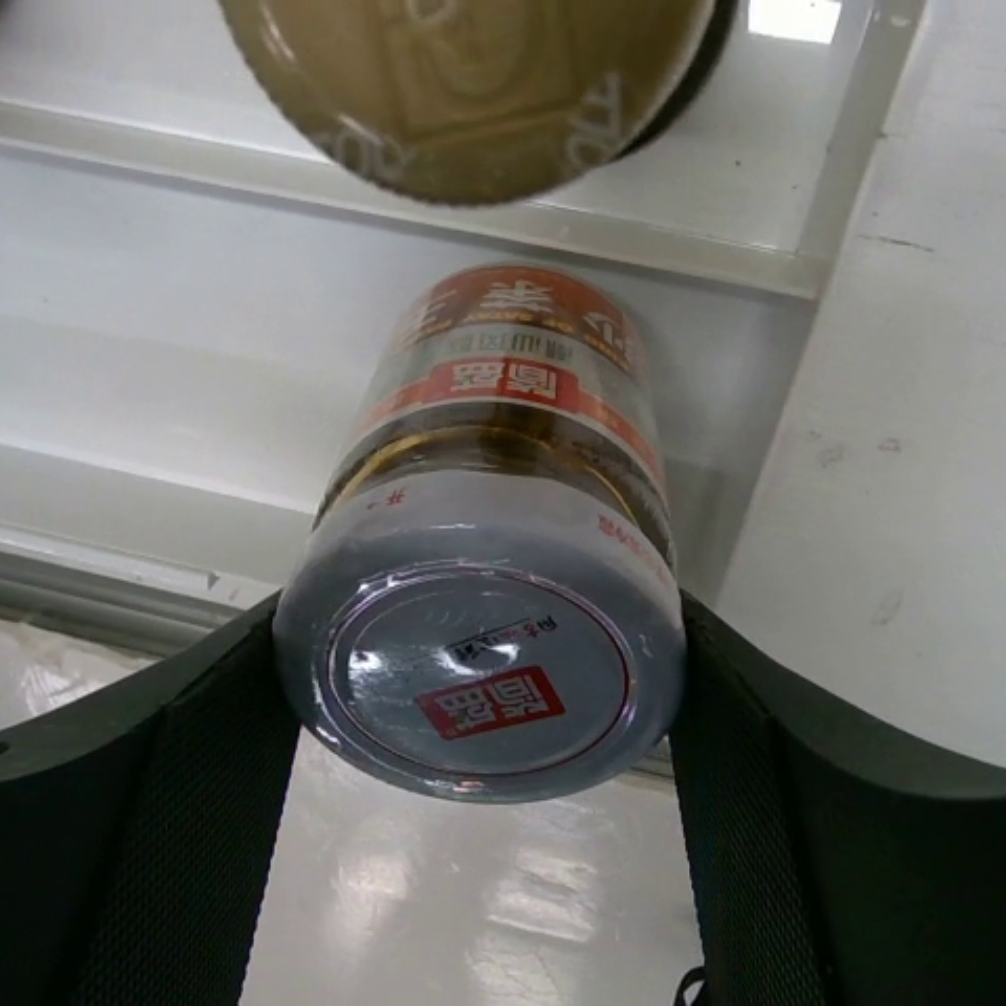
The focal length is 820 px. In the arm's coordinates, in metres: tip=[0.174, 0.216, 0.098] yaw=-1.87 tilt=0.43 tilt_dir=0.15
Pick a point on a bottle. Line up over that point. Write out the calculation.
Bottle: at (483, 633)
Going straight down, the gripper lands at: (487, 606)
Error right in the picture ≈ 0.007 m
Error up in the picture ≈ 0.018 m (measured in the arm's xy plane; from this camera angle, the point appears below the landing spot)
Picture right, in the arm's axes = (cos(yaw), sin(yaw)) = (cos(-1.87), sin(-1.87)) = (-0.295, -0.956)
Picture up, in the arm's axes = (-sin(yaw), cos(yaw)) = (0.956, -0.295)
Move = error right × picture right + error up × picture up = 0.007 × (-0.295, -0.956) + 0.018 × (0.956, -0.295) = (0.015, -0.012) m
Target = tip + move = (0.174, 0.216) + (0.015, -0.012) = (0.189, 0.204) m
Distance to move = √(0.015² + (-0.012)²) = 0.019 m
Lined up before the move (within 0.02 m)? 0.019 < 0.02, so yes
